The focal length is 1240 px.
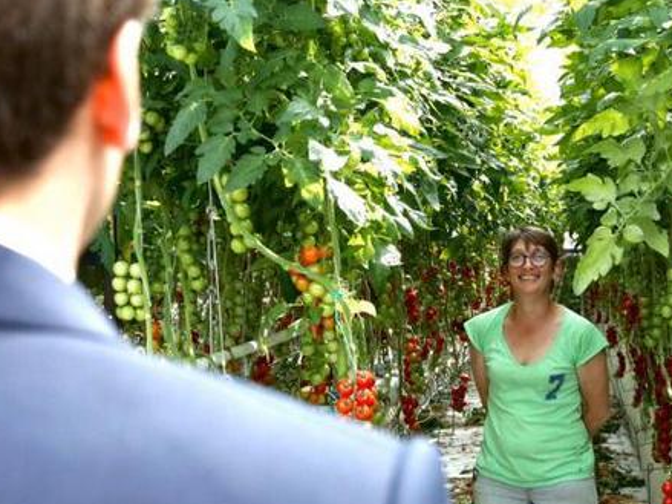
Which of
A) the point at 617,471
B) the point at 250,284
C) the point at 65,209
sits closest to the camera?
the point at 65,209

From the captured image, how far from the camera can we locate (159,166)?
254cm

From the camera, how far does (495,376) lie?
3398 millimetres

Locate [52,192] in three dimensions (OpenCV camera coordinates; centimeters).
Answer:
(-14, -3, 61)

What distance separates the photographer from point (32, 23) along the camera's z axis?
0.56 metres

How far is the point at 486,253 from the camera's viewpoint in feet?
25.5

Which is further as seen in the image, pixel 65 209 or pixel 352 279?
pixel 352 279

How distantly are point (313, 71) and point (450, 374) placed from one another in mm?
5889

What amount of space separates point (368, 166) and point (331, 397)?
683 mm

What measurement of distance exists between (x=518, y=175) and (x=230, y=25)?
4.19 metres

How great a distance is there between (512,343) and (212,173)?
4.91 ft

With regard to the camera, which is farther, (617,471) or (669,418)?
(617,471)

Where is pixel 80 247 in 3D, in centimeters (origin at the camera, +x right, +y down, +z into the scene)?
(-14, 0, 67)

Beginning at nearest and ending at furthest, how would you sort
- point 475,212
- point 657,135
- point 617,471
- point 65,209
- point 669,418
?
point 65,209 < point 657,135 < point 669,418 < point 475,212 < point 617,471

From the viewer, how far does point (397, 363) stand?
522cm

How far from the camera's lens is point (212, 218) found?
7.78 feet

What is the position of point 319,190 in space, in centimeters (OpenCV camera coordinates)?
(-3, -11, 221)

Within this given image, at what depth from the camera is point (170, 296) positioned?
254 centimetres

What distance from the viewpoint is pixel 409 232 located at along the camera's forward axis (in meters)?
2.55

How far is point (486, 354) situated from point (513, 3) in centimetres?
344

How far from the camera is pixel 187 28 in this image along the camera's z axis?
2267mm

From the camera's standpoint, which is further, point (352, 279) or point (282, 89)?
point (352, 279)

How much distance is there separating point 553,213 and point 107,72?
8055 mm
